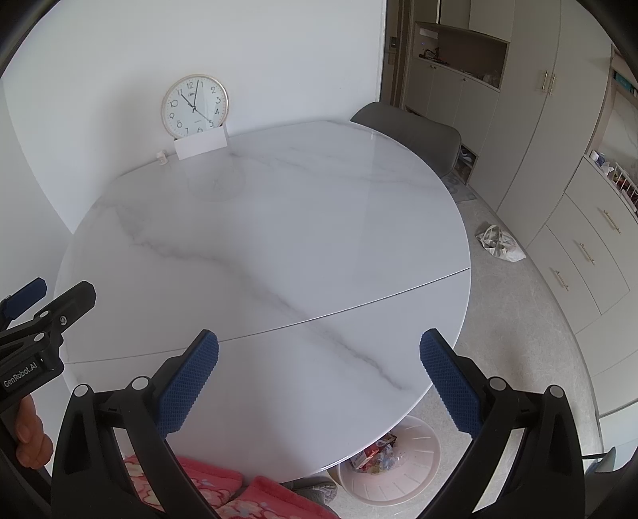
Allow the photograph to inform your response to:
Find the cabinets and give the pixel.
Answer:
[578,248]

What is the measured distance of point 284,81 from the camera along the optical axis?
0.71 meters

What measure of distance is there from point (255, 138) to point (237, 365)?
2.513 feet

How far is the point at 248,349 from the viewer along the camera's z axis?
14.42 inches

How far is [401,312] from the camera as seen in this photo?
40.0 centimetres

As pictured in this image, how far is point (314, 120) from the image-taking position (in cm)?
88.7

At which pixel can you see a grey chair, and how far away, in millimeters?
(411, 130), 776 millimeters

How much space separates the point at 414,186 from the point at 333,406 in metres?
0.56

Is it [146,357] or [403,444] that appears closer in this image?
[146,357]

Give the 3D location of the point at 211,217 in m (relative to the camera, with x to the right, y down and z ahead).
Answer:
(-0.260, -0.113, 0.548)

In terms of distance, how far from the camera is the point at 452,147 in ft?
2.27

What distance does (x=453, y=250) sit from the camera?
478mm

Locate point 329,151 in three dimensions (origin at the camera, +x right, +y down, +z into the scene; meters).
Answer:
(0.032, -0.353, 0.715)

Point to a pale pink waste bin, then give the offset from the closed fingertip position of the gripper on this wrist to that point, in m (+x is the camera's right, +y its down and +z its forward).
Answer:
(393, 465), offset (0.221, 0.563, 0.395)

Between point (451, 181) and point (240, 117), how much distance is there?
6.092 feet

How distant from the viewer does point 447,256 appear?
0.47 metres

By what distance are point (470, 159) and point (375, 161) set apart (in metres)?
1.64

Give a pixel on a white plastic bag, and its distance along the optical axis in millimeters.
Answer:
(501,244), 1360 millimeters

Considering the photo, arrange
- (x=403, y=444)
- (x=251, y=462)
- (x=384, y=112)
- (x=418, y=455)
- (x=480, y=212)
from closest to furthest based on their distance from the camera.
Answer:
(x=251, y=462), (x=418, y=455), (x=403, y=444), (x=384, y=112), (x=480, y=212)

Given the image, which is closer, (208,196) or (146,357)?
(146,357)

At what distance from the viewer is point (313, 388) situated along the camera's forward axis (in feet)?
1.08
